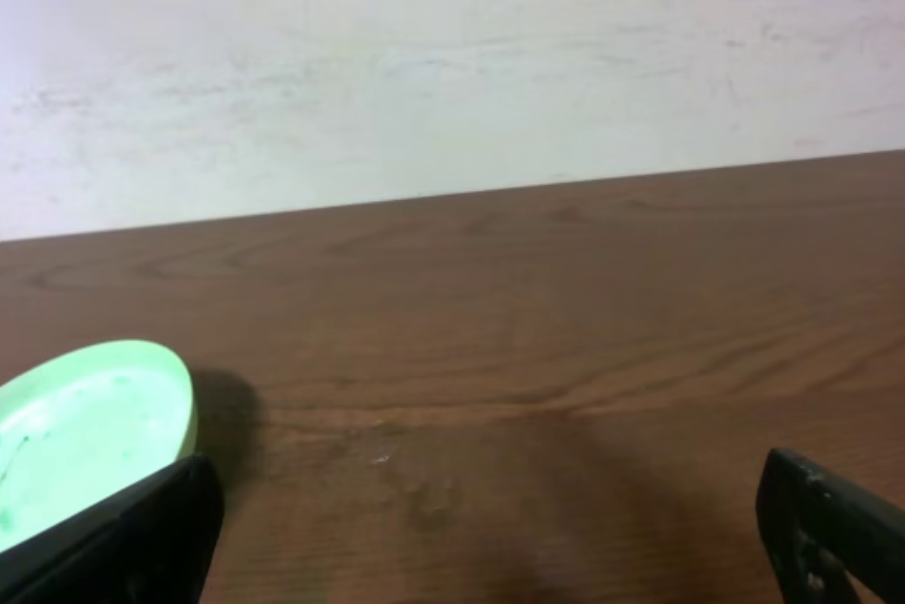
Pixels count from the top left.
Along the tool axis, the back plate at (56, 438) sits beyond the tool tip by seven inches.
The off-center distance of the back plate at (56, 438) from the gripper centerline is ten inches to the left.
